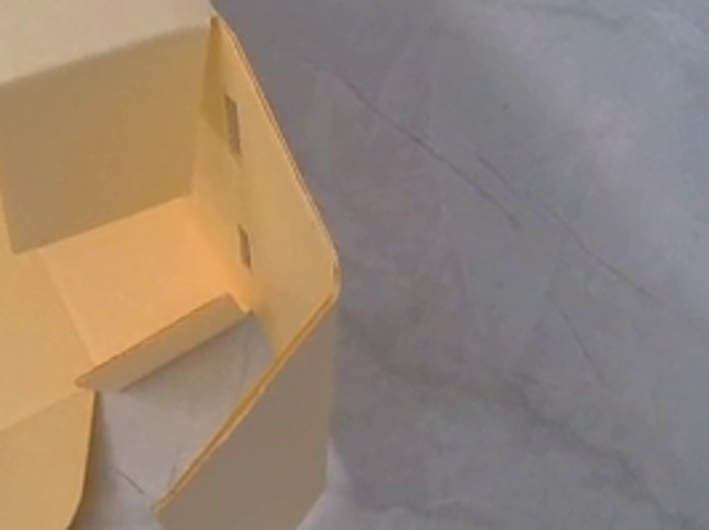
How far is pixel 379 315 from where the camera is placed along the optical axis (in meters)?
0.254

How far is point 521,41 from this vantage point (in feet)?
0.948

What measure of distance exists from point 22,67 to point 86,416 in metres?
0.114

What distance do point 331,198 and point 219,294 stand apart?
3.9cm

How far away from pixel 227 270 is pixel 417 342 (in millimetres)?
48

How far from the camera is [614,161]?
273 millimetres

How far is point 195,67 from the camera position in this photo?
0.167 metres

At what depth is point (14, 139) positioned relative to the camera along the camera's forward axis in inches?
6.11

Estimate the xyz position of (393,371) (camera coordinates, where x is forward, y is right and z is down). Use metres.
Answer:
(0.248, 0.009, 0.025)

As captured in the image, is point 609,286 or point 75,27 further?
point 609,286

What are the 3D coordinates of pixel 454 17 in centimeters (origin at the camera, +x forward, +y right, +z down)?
(29.2, 2.6, -6.7)

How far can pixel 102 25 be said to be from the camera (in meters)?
0.156

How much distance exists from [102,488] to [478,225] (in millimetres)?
111

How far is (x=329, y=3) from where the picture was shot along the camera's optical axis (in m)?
0.294

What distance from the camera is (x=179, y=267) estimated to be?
0.258m

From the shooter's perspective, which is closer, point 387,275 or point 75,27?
point 75,27

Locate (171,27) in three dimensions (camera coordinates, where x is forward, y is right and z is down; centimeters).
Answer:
(15.8, -2.8, -3.6)

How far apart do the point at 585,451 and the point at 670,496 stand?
20 mm

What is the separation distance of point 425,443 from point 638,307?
6.1 centimetres

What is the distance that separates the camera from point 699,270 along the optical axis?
26.1 centimetres
